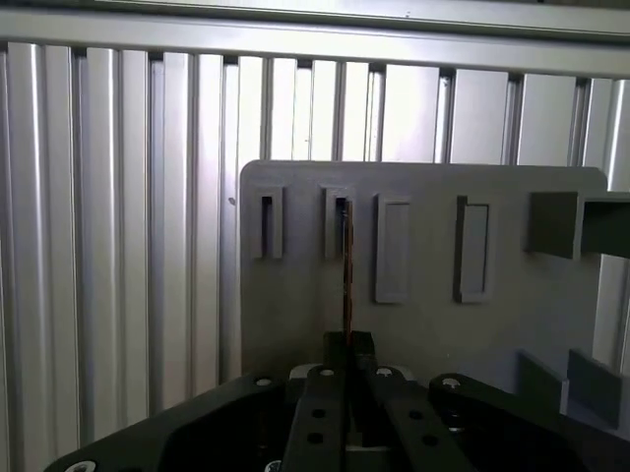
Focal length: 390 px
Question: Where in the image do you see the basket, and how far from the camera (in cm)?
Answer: not in this picture

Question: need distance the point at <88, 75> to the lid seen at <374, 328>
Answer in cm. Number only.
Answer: not in frame

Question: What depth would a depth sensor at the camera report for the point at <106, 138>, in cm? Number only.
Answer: 20.8

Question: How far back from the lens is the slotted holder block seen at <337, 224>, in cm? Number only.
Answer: 20.5

